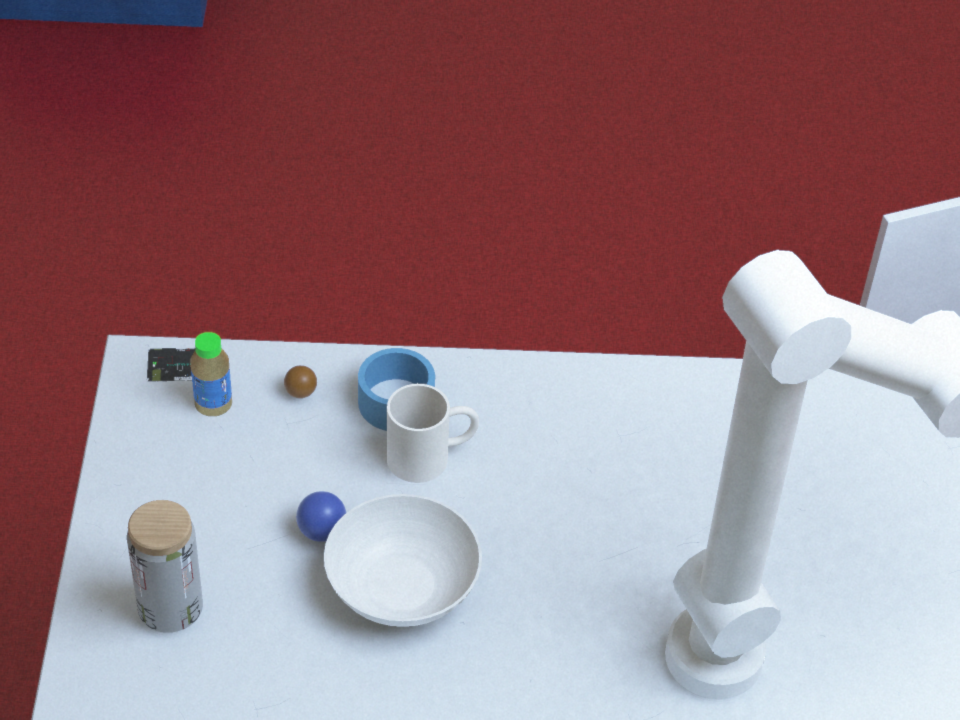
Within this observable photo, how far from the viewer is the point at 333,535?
213.8 centimetres

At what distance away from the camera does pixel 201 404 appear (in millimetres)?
2305

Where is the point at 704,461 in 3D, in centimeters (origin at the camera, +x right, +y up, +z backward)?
(26.5, -12.0, -229.9)

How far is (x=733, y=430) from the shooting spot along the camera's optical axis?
1815 mm

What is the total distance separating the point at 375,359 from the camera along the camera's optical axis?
91.58 inches

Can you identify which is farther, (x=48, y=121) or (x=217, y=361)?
(x=48, y=121)

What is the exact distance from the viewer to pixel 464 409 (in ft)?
7.328

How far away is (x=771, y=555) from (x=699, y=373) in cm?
28.3

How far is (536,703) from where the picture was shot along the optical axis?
2.064 m

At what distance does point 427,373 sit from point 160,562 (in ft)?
1.489

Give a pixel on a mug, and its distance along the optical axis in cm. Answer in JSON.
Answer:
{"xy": [422, 432], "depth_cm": 219.4}

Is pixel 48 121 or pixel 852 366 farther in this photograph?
pixel 48 121

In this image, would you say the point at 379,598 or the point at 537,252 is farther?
the point at 537,252

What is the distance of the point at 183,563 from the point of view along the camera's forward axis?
2025mm

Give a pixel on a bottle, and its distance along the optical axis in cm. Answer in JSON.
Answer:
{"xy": [211, 376], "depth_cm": 226.4}

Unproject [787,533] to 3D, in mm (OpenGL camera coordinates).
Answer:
(352, -199, -2231)

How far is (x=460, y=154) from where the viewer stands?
3.763m

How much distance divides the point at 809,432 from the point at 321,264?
1412mm

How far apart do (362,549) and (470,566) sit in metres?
0.126
